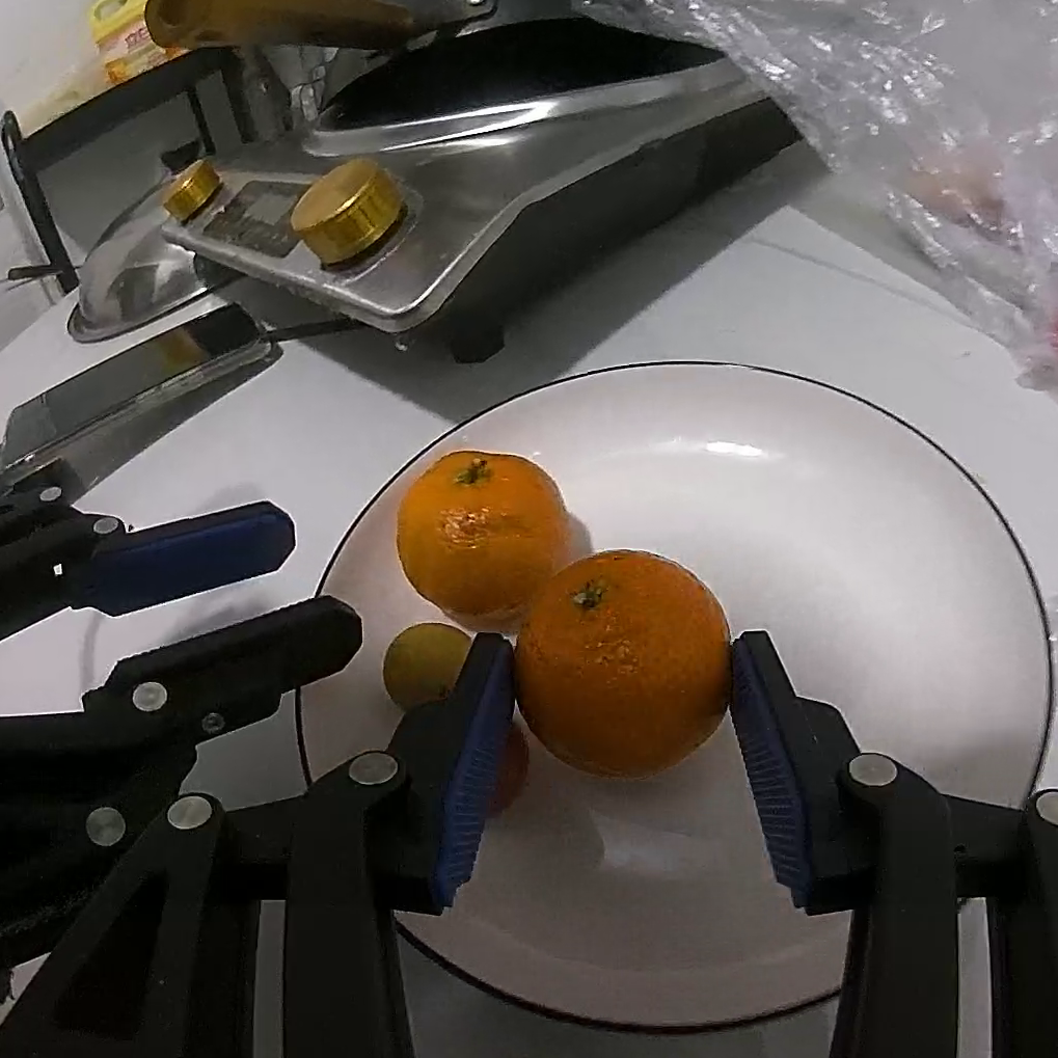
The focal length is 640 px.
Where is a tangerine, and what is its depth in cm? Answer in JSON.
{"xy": [620, 655], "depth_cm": 10.6}
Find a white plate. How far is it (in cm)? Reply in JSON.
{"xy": [638, 904], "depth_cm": 11.1}
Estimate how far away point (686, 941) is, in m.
0.101
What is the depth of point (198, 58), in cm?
63.4
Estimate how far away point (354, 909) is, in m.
0.052
